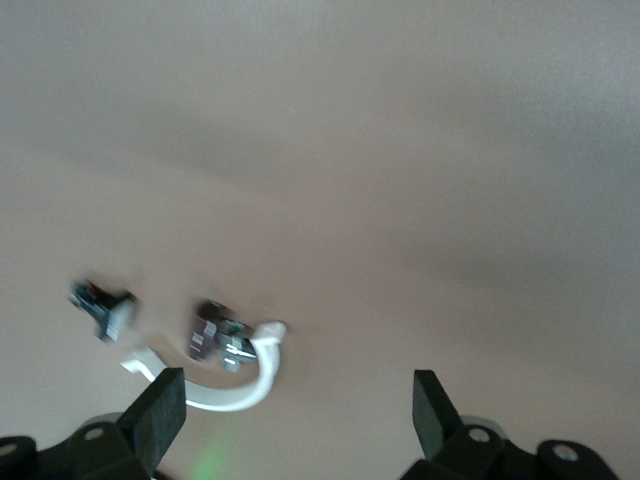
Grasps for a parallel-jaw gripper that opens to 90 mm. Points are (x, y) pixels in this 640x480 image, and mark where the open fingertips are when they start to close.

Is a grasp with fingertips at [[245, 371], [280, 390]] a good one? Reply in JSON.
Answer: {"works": true}

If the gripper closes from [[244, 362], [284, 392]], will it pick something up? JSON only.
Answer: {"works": true}

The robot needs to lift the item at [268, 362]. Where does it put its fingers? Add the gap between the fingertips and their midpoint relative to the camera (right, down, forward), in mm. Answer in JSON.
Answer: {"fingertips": [[250, 372], [274, 389]], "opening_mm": 35, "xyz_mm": [-68, 155, 437]}

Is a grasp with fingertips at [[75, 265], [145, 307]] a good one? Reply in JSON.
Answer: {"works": false, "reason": "slips"}

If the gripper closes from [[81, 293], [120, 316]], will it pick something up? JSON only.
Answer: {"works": false, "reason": "too_narrow"}

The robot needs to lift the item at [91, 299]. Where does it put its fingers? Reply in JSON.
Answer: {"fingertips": [[68, 297], [136, 317]]}

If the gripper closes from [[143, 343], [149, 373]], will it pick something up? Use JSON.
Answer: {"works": true}

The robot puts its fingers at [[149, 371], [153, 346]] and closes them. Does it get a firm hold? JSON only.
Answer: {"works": true}

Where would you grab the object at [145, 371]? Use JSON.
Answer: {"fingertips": [[117, 354], [169, 360]]}

